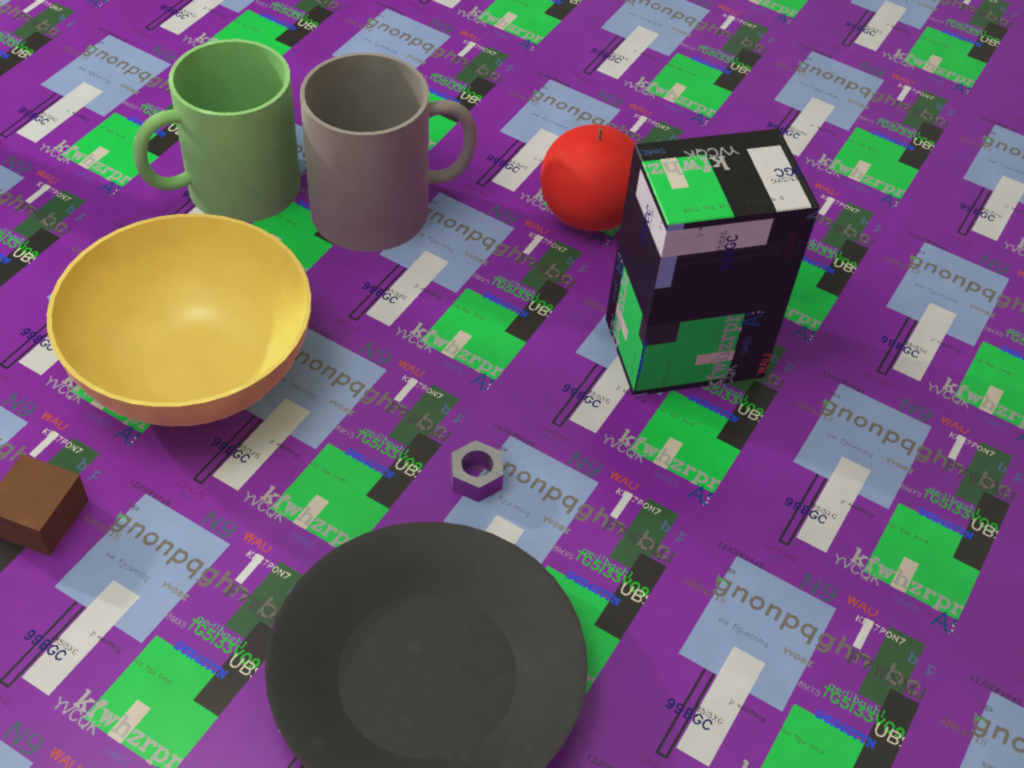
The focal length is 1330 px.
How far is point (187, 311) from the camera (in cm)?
92.5
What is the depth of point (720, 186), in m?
0.802
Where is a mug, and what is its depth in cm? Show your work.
Position in the image: (373, 168)
Edges: (383, 54), (399, 245)
Span in pixels = sqrt((399 - 383)**2 + (245 - 54)**2) = 192 px
Real span ~ 13.8 cm
Depth = focal length * real span / span in pixels = 1330 * 13.8 / 192 = 95.6 cm
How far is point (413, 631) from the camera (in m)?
0.784
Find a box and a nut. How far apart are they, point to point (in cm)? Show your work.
Box: pixel (707, 258), depth ~ 81.1 cm
Nut: pixel (477, 458), depth ~ 85.9 cm
Gap across the image ~ 18.9 cm
Depth gap = 85.9 - 81.1 = 4.8 cm
Total distance = sqrt(gap across the image**2 + depth gap**2) = sqrt(18.9**2 + 4.8**2) = 19.5 cm
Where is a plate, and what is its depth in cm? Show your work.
Position in the image: (426, 654)
Edges: (267, 645), (585, 645)
Span in pixels = 585 - 267 = 318 px
Real span ~ 18.1 cm
Depth = focal length * real span / span in pixels = 1330 * 18.1 / 318 = 75.7 cm
